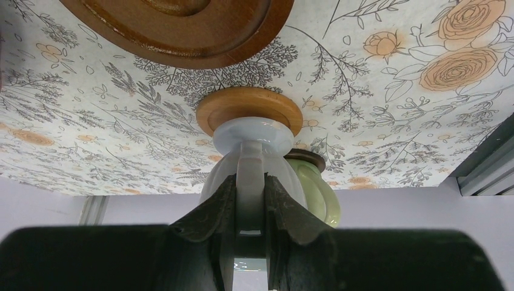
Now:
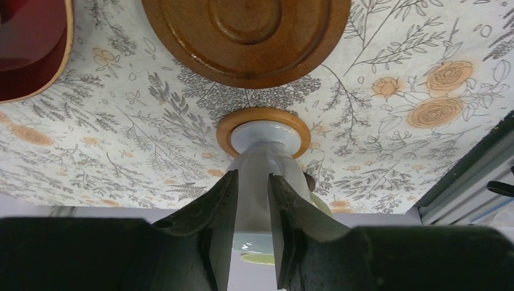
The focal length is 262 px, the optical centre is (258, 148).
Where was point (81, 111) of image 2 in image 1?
[61, 111]
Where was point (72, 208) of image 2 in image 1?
[103, 197]
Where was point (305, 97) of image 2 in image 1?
[284, 69]
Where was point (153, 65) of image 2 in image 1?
[104, 55]
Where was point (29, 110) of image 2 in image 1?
[16, 114]
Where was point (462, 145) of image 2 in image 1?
[501, 107]
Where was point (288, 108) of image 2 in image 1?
[268, 84]
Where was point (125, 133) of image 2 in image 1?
[112, 127]
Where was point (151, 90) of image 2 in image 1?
[115, 82]
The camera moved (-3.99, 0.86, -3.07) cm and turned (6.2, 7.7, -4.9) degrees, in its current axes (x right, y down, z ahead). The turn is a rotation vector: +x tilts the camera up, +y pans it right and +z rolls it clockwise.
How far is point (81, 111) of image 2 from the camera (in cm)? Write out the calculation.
Same point in image 1: (61, 111)
Lens distortion: small
Without the rotation = (61, 111) rotated by (-6.2, -7.7, 4.9) degrees = (6, 117)
Disparity in x = 6 - 81 = -75 px
Pixels from centre = 6 - 258 = -252 px
Depth = (focal length * move right - pixels from centre * move ahead) / disparity = (262 * (-3.99) - (-252) * (-3.07)) / (-75) = (-1045.38 - 773.64) / (-75) = -1819.02 / (-75) = 24.3 cm
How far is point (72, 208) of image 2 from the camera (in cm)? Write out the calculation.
Same point in image 1: (103, 197)
Lens distortion: small
Without the rotation = (103, 197) rotated by (-6.2, -7.7, 4.9) degrees = (41, 217)
Disparity in x = 41 - 72 = -31 px
Pixels from centre = 41 - 258 = -217 px
Depth = (focal length * move right - pixels from centre * move ahead) / disparity = (262 * (-3.99) - (-217) * (-3.07)) / (-31) = (-1045.38 - 666.19) / (-31) = -1711.57 / (-31) = 55.2 cm
